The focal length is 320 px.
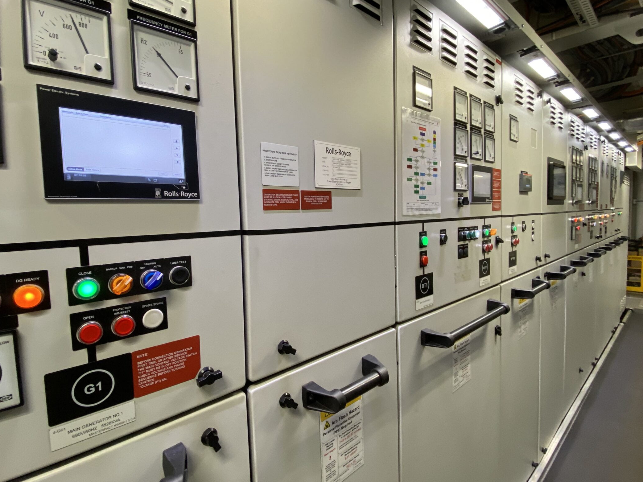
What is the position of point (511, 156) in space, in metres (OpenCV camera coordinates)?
(1.09, -0.49, 1.88)

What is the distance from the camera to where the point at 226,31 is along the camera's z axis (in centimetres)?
70

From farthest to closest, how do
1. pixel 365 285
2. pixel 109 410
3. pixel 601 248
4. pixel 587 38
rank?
1. pixel 601 248
2. pixel 587 38
3. pixel 365 285
4. pixel 109 410

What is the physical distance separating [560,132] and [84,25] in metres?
3.15

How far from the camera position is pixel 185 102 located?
0.65 meters

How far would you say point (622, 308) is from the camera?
18.1 ft

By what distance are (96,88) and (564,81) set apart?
2.76 metres

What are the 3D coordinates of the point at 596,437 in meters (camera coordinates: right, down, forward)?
(2.23, 1.60, 2.72)

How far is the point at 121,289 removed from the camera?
0.57 meters

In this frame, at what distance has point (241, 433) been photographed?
741 mm

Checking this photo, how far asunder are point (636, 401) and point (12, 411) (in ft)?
15.2

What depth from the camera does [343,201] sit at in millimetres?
964

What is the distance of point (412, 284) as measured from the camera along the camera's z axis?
4.01 feet

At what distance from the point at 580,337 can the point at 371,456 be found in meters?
3.05

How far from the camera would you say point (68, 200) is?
523 millimetres

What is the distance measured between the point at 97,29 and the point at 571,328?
3593 millimetres

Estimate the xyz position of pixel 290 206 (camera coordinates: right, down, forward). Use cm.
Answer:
(-8, -9, 83)

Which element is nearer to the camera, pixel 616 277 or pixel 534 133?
pixel 534 133

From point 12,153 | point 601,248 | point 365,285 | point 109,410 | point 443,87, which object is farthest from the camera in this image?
point 601,248

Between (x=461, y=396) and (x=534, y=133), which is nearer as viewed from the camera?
(x=461, y=396)

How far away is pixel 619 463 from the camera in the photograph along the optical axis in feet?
8.00

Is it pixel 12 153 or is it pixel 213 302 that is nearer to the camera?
pixel 12 153

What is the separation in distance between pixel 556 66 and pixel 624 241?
4.47 m
